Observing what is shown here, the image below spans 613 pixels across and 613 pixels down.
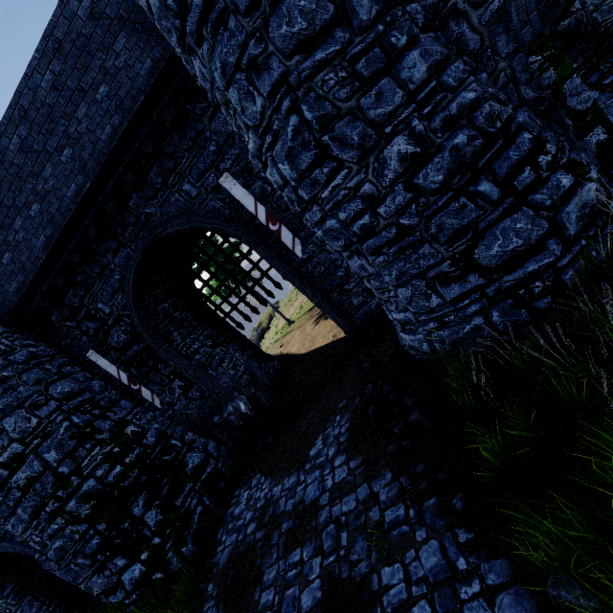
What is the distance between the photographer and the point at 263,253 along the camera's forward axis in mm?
8953

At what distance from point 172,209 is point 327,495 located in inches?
325

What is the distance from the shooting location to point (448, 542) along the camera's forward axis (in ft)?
11.6

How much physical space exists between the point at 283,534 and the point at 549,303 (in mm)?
6116

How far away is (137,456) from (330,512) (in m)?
5.88

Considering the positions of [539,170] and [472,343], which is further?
[472,343]

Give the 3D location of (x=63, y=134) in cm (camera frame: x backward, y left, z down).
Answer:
(-790, 626, -443)

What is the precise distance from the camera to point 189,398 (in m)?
11.1

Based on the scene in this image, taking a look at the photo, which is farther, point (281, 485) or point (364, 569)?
point (281, 485)

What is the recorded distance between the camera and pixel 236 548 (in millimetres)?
6730

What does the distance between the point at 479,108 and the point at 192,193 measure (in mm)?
7204

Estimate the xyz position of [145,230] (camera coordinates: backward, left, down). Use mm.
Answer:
(-9109, 4797, -2263)

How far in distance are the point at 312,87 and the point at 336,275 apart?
559cm

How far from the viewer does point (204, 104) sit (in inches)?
313

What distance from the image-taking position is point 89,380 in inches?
372

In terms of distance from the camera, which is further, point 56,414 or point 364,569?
point 56,414

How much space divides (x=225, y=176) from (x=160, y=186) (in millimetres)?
2371

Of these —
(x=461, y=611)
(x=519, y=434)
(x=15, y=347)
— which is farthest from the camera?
(x=15, y=347)

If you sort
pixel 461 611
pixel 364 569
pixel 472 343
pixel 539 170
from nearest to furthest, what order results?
pixel 461 611
pixel 364 569
pixel 539 170
pixel 472 343

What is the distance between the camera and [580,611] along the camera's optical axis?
2.40 m

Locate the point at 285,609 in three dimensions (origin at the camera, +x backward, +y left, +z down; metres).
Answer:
(-4.61, 0.31, 4.56)

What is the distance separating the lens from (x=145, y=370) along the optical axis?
10.7 metres

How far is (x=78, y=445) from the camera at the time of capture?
779 cm
